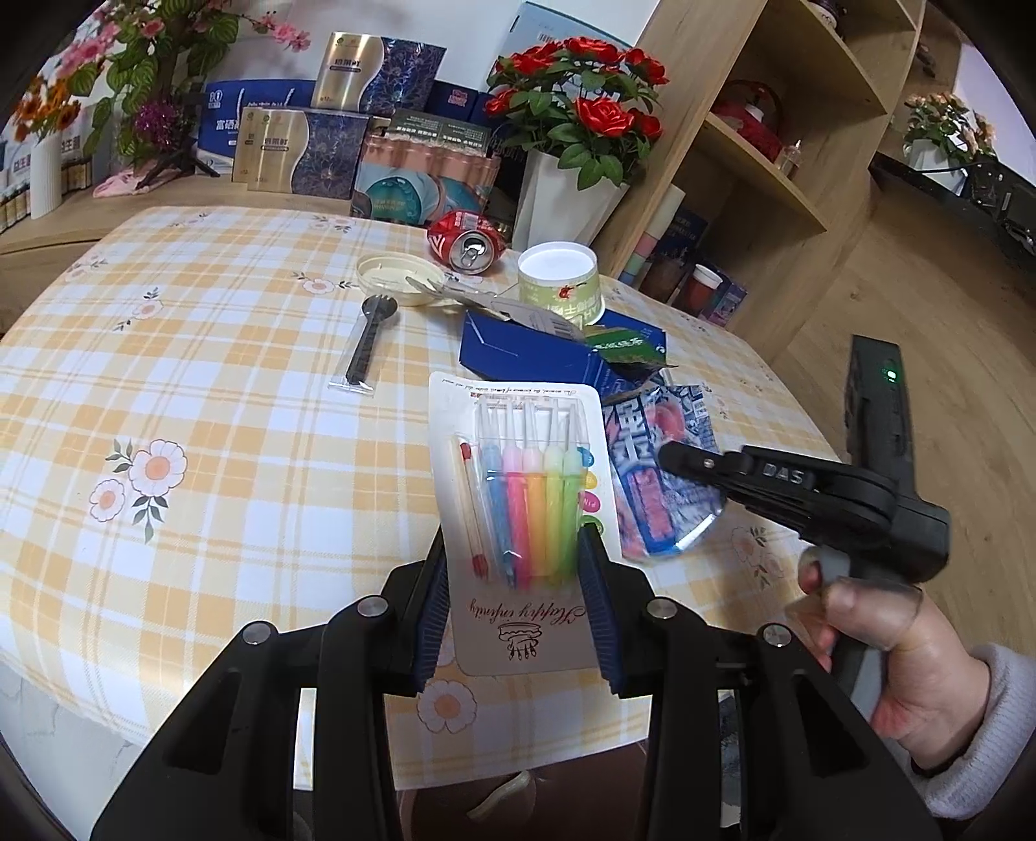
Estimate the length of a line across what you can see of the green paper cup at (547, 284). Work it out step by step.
Physical size: about 7.1 cm
Edges: (518, 284), (599, 284)
Size in the image = 599 - 518 = 81 px
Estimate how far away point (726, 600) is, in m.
0.240
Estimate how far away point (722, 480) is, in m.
0.198
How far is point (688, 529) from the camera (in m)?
0.221
